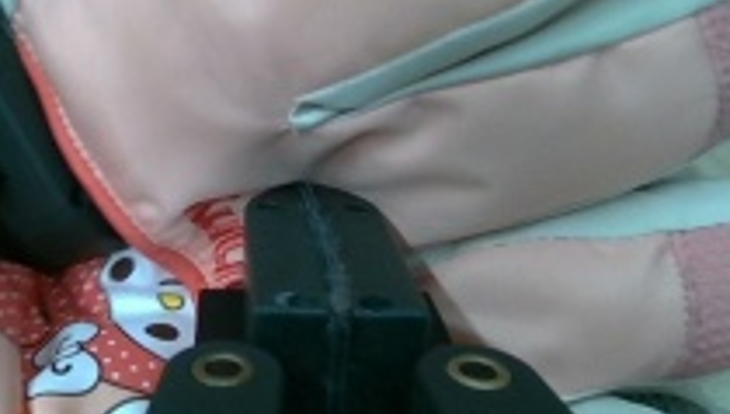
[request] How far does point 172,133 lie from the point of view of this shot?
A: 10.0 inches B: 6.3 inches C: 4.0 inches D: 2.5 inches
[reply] C
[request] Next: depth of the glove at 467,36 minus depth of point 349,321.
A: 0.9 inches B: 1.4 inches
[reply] A
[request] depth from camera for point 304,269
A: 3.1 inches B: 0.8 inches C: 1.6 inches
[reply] A
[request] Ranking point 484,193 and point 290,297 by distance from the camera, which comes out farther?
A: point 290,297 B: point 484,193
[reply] B
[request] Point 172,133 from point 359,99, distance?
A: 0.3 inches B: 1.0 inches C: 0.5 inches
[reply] B
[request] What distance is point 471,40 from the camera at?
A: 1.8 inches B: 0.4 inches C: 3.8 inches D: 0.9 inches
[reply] C
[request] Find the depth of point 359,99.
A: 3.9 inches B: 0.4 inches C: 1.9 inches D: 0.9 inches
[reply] A
